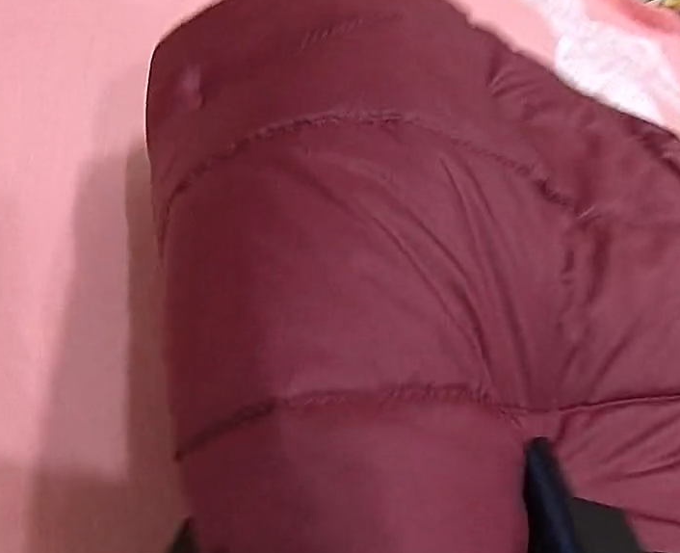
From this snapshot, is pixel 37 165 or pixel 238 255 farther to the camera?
pixel 37 165

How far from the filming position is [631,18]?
0.60 metres

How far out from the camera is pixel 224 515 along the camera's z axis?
8.7 centimetres

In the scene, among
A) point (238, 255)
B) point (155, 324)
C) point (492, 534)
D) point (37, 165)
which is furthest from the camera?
point (37, 165)

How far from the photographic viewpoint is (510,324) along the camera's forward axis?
0.417 ft

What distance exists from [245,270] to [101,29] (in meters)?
0.28

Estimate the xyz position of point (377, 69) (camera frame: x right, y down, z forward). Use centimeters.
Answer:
(0.8, -5.1, 14.2)

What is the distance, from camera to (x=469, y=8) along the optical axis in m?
0.45

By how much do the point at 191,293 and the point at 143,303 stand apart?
0.10 meters

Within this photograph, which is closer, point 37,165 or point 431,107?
point 431,107

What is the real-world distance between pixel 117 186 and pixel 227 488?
18.4cm

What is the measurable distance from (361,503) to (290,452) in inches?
0.53

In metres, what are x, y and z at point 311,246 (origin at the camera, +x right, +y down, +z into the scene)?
(-0.005, -0.006, 0.110)

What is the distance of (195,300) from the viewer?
0.12m

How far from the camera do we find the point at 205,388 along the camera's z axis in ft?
0.33

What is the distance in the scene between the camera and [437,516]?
0.08m

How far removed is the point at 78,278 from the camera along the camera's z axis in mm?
205

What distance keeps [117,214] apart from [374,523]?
0.615 ft

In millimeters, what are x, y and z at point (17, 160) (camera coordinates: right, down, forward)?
(-144, -53, 235)

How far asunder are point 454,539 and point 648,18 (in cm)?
72.1

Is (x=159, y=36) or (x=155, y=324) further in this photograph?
(x=159, y=36)

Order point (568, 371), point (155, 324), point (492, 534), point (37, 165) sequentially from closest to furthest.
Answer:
1. point (492, 534)
2. point (568, 371)
3. point (155, 324)
4. point (37, 165)

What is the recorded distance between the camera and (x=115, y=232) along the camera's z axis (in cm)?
22.3
